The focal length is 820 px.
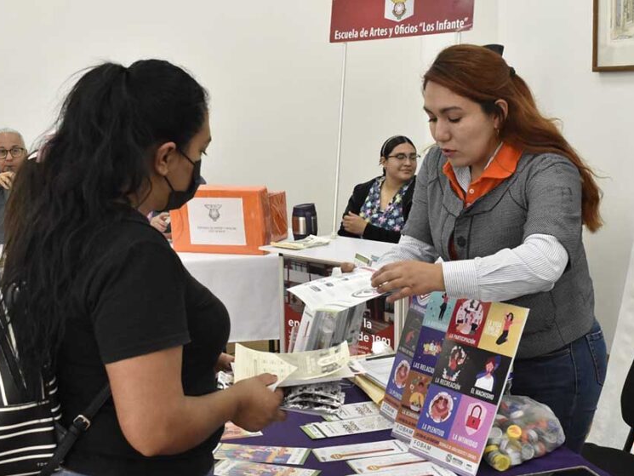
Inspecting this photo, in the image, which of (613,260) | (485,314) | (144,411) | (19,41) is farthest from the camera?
(19,41)

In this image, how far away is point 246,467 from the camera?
157 cm

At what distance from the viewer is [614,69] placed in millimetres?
3523

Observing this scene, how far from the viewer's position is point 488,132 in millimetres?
1703

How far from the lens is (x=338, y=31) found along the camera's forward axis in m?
4.77

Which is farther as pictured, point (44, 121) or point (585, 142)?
point (44, 121)

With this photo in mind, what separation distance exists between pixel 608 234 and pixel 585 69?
31.6 inches

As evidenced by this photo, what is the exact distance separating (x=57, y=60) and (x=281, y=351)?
2.63 metres

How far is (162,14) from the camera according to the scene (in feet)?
18.1

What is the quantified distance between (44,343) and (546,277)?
916mm

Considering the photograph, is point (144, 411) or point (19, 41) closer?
point (144, 411)

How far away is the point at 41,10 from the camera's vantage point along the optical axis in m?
5.32

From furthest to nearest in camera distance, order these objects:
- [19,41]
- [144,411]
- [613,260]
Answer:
[19,41] > [613,260] > [144,411]

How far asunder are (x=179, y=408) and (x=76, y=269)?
23cm

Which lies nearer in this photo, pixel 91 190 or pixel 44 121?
pixel 91 190

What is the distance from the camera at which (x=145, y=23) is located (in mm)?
5500

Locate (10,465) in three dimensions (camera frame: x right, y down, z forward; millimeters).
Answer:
(-414, 308, 1114)

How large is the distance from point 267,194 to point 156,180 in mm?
2787

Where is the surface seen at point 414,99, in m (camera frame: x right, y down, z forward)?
(0.73, -1.03, 6.05)

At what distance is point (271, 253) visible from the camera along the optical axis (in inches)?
153

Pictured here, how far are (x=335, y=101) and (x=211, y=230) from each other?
228cm

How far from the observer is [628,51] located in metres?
3.43

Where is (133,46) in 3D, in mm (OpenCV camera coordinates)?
(-1231, -1283, 5516)
